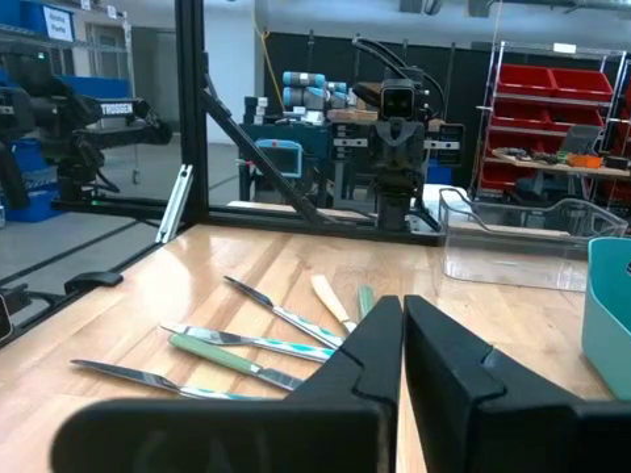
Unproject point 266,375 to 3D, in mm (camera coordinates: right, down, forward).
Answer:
(-41, 119, 370)

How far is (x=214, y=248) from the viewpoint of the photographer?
667 millimetres

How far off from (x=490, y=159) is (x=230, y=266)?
3191mm

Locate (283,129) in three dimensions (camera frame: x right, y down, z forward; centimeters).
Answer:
(-18.1, -62.7, 252.5)

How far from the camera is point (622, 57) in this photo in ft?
12.167

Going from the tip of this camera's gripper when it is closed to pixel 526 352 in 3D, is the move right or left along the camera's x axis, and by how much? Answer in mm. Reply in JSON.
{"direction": "right", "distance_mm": 198}

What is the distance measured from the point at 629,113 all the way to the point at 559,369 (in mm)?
4533

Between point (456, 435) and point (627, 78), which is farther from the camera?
point (627, 78)

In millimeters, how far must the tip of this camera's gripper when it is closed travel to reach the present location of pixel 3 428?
336

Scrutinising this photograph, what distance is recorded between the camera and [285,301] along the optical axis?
514mm

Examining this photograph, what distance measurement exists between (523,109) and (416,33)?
1.241m

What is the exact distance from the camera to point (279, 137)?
2.550 metres

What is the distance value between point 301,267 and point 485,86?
367.5cm

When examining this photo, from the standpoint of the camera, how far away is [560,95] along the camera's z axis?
356.8cm

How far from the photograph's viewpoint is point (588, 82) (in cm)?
361.2

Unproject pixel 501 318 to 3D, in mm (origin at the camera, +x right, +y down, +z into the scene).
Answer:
(222, 98, 485)

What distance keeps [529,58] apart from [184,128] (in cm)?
408.5

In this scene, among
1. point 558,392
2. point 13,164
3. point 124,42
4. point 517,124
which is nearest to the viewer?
point 558,392

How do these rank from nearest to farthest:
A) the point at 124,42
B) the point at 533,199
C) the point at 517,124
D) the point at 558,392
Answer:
1. the point at 558,392
2. the point at 533,199
3. the point at 517,124
4. the point at 124,42

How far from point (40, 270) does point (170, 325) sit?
96.80 inches

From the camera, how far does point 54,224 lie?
3257 millimetres

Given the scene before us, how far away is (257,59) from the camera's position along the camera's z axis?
13.710 ft

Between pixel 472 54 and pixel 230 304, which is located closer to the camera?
pixel 230 304

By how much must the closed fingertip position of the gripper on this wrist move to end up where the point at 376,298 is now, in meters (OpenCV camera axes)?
(0.056, 0.059, 0.421)

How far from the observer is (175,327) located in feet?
1.466

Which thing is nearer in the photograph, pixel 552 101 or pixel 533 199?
pixel 533 199

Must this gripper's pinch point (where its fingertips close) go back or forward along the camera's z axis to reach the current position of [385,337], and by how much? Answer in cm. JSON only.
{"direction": "back", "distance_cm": 2.9}
